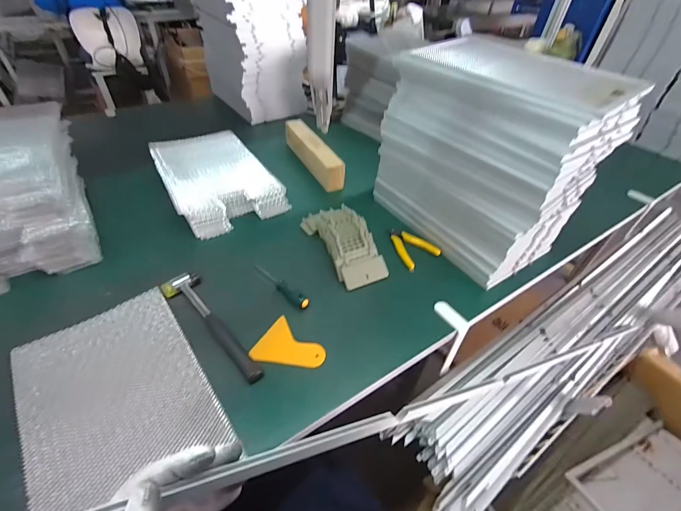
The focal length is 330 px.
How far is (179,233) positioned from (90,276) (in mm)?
267

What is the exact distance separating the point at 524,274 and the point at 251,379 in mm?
531

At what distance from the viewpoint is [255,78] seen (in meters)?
1.00

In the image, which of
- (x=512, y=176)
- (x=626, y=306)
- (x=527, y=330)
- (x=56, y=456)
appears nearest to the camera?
(x=56, y=456)

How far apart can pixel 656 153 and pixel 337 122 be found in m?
1.00

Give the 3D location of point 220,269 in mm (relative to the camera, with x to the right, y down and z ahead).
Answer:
(-221, 26, 618)

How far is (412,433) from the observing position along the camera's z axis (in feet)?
1.95

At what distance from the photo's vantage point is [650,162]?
1.05 m

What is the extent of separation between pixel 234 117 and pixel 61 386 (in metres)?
0.96

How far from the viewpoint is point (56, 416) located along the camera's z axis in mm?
424

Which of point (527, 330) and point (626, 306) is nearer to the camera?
point (527, 330)

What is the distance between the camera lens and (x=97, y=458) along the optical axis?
397 mm

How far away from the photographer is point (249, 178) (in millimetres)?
763

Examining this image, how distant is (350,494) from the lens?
500 mm

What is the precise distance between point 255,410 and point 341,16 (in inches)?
57.51

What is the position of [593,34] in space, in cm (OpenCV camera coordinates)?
(147.8, -128.9, 195.5)

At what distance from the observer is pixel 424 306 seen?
1.915ft

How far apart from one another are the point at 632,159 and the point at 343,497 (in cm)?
131.6

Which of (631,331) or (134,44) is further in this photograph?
(134,44)

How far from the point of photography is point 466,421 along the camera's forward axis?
565 mm

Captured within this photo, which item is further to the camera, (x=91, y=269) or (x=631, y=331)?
(x=631, y=331)

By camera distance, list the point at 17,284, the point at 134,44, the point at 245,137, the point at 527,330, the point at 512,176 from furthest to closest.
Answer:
the point at 134,44
the point at 245,137
the point at 527,330
the point at 17,284
the point at 512,176

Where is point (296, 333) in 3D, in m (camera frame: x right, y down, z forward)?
(-0.071, 0.124, 0.535)
